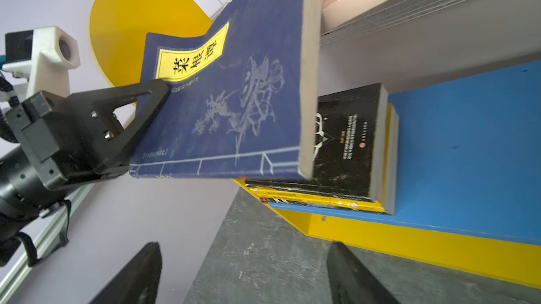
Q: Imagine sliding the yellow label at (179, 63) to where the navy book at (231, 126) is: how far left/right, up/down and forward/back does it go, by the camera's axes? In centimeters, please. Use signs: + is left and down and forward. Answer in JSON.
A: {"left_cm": -5.7, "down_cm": 5.6, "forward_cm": -10.5}
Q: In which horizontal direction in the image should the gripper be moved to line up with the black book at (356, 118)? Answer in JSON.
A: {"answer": "right"}
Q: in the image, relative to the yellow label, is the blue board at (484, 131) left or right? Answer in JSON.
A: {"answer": "right"}
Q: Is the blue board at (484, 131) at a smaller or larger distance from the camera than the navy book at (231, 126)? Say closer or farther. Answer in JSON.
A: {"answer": "farther"}
